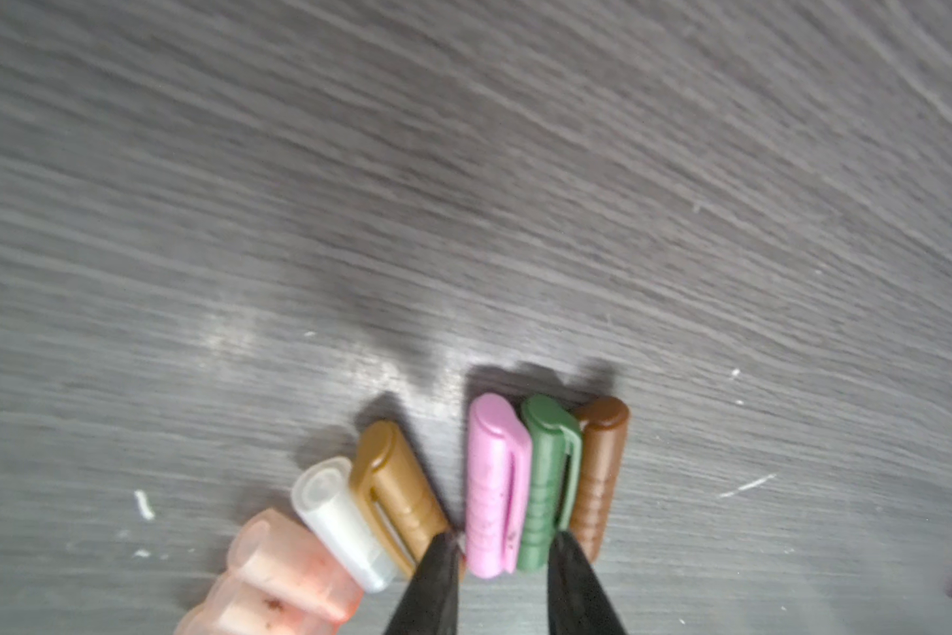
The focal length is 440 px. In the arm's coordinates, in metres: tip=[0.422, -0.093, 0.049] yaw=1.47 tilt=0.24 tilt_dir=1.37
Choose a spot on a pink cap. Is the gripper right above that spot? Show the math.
Pink cap: pixel (492, 486)
Where the gripper would land: (476, 480)
Offset right in the image ≈ 0.004 m
Offset up in the image ≈ -0.003 m
Image right, in the arm's axes = (cos(yaw), sin(yaw)) = (cos(1.47), sin(1.47)) = (0.101, 0.995)
Image up, in the arm's axes = (-sin(yaw), cos(yaw)) = (-0.995, 0.101)
Move = offset right * image right + offset up * image up = 0.004 * (0.101, 0.995) + (-0.003) * (-0.995, 0.101) = (0.003, 0.004) m
Goal = tip + move = (0.422, -0.093) + (0.003, 0.004) = (0.425, -0.089) m
Distance to move = sqrt(0.003^2 + 0.004^2) = 0.005 m
Lined up (within 0.02 m)? 0.005 < 0.02, so yes
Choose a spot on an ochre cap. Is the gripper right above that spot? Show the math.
Ochre cap: pixel (394, 486)
Where the gripper would land: (476, 480)
Offset right in the image ≈ -0.020 m
Offset up in the image ≈ 0.003 m
Image right, in the arm's axes = (cos(yaw), sin(yaw)) = (cos(1.47), sin(1.47)) = (0.101, 0.995)
Image up, in the arm's axes = (-sin(yaw), cos(yaw)) = (-0.995, 0.101)
Move = offset right * image right + offset up * image up = -0.020 * (0.101, 0.995) + 0.003 * (-0.995, 0.101) = (-0.005, -0.020) m
Goal = tip + move = (0.422, -0.093) + (-0.005, -0.020) = (0.417, -0.113) m
Distance to move = sqrt((-0.005)^2 + (-0.020)^2) = 0.021 m
Lined up (within 0.02 m)? 0.021 >= 0.02, so no
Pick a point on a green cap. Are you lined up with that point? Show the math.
Green cap: pixel (545, 479)
Where the gripper would land: (476, 480)
Offset right in the image ≈ 0.018 m
Offset up in the image ≈ -0.003 m
Image right, in the arm's axes = (cos(yaw), sin(yaw)) = (cos(1.47), sin(1.47)) = (0.101, 0.995)
Image up, in the arm's axes = (-sin(yaw), cos(yaw)) = (-0.995, 0.101)
Move = offset right * image right + offset up * image up = 0.018 * (0.101, 0.995) + (-0.003) * (-0.995, 0.101) = (0.005, 0.018) m
Goal = tip + move = (0.422, -0.093) + (0.005, 0.018) = (0.427, -0.075) m
Distance to move = sqrt(0.005^2 + 0.018^2) = 0.019 m
Lined up (within 0.02 m)? 0.019 < 0.02, so yes
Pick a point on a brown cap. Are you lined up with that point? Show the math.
Brown cap: pixel (600, 473)
Where the gripper would land: (476, 480)
Offset right in the image ≈ 0.035 m
Offset up in the image ≈ -0.006 m
Image right, in the arm's axes = (cos(yaw), sin(yaw)) = (cos(1.47), sin(1.47)) = (0.101, 0.995)
Image up, in the arm's axes = (-sin(yaw), cos(yaw)) = (-0.995, 0.101)
Move = offset right * image right + offset up * image up = 0.035 * (0.101, 0.995) + (-0.006) * (-0.995, 0.101) = (0.010, 0.034) m
Goal = tip + move = (0.422, -0.093) + (0.010, 0.034) = (0.432, -0.059) m
Distance to move = sqrt(0.010^2 + 0.034^2) = 0.035 m
Lined up (within 0.02 m)? 0.035 >= 0.02, so no
